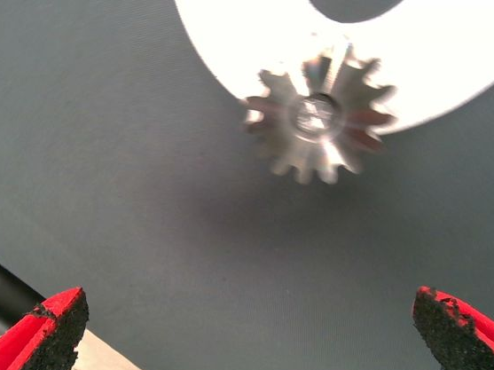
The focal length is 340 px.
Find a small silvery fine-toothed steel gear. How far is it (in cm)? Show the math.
Location: (318, 130)
Opposite edges: (305, 62), (338, 167)
Span in pixels = sqrt((338 - 305)^2 + (167 - 62)^2) = 110 px
True span ≈ 3.7 cm
Distance from the camera = focal length * true span / span in pixels = 340 * 3.7 / 110 = 11.4 cm
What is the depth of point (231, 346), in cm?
23.2
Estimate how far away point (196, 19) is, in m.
0.128
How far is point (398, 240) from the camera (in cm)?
16.7
